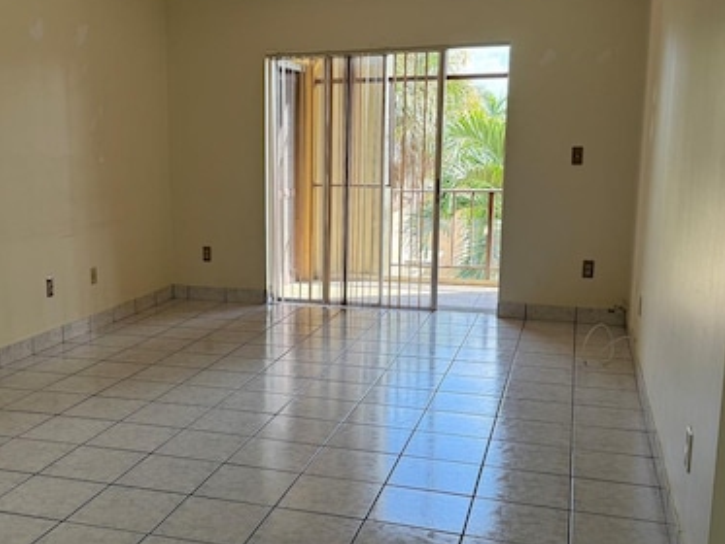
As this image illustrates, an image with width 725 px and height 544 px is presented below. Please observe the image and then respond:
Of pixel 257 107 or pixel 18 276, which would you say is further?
pixel 257 107

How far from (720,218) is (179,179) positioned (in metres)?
4.83

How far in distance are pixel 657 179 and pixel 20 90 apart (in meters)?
3.42

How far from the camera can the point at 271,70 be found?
20.2ft

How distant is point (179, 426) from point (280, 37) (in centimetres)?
347

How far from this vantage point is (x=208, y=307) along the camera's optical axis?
6198 millimetres

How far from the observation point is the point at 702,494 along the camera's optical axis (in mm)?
2205

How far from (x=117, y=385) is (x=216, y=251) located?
93.7 inches

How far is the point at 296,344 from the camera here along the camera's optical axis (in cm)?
513

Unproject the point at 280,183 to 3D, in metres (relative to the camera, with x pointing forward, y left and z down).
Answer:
(6.43, 0.65, -0.70)

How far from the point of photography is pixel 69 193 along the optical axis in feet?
16.5

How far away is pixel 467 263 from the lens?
7.58m

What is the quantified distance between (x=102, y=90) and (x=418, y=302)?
9.18 feet

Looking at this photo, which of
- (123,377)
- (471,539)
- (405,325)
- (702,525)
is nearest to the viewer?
(702,525)

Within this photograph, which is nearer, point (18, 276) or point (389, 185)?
point (18, 276)

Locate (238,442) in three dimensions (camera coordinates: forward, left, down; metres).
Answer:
(3.41, 0.53, 0.72)

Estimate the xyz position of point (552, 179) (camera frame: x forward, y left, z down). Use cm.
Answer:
(584, -129, -63)

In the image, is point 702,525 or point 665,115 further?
point 665,115

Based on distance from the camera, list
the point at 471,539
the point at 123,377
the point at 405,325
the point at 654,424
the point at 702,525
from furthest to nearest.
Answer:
the point at 405,325 → the point at 123,377 → the point at 654,424 → the point at 471,539 → the point at 702,525

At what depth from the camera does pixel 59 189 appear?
4.91m

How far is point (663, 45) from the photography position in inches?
168

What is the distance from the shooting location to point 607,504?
2.95 meters

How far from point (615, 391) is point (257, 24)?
144 inches
